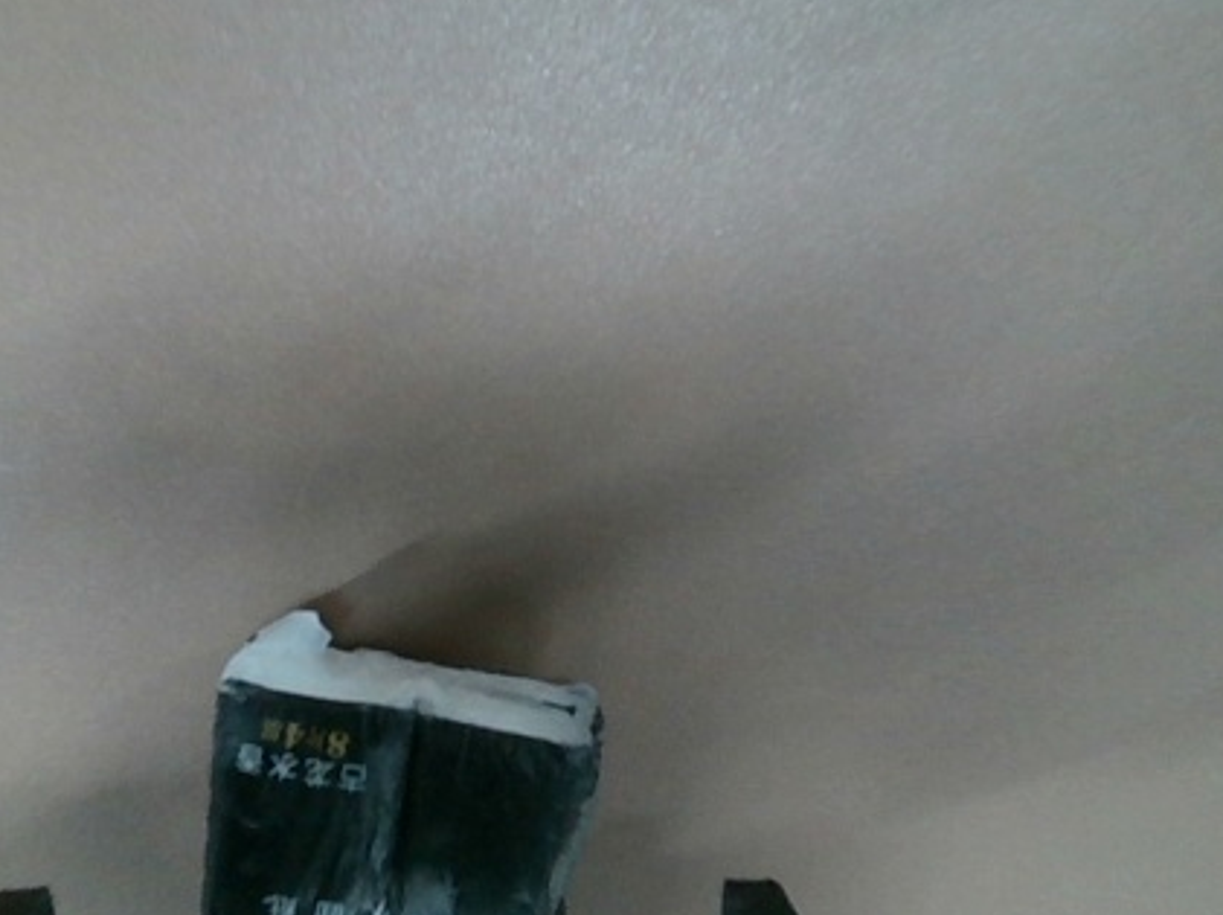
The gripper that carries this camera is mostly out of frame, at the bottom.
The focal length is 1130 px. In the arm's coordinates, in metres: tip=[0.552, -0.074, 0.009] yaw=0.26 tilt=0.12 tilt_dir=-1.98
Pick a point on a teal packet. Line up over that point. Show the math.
Teal packet: at (396, 803)
Where the gripper would land: (392, 904)
Error right in the picture ≈ 0.002 m
Error up in the picture ≈ 0.019 m
Picture right, in the arm's axes = (cos(yaw), sin(yaw)) = (cos(0.26), sin(0.26)) = (0.966, 0.257)
Picture up, in the arm's axes = (-sin(yaw), cos(yaw)) = (-0.257, 0.966)
Move = error right × picture right + error up × picture up = 0.002 × (0.966, 0.257) + 0.019 × (-0.257, 0.966) = (-0.003, 0.019) m
Goal = tip + move = (0.552, -0.074) + (-0.003, 0.019) = (0.549, -0.055) m
Length of the move = √((-0.003)² + 0.019²) = 0.019 m
Lined up before the move (within 0.02 m)? 0.019 < 0.02, so yes
